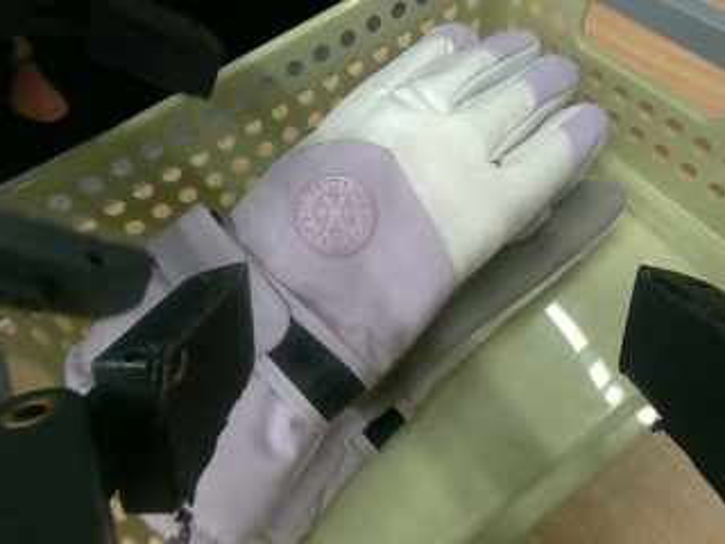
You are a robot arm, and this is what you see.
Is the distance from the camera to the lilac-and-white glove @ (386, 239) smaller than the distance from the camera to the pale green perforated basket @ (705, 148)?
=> yes
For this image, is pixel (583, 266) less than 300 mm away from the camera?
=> yes
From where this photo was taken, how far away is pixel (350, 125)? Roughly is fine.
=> 197 mm
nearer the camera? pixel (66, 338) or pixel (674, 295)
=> pixel (674, 295)
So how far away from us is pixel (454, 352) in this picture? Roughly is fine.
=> 193 mm
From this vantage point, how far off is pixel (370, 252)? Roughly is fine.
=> 174 mm
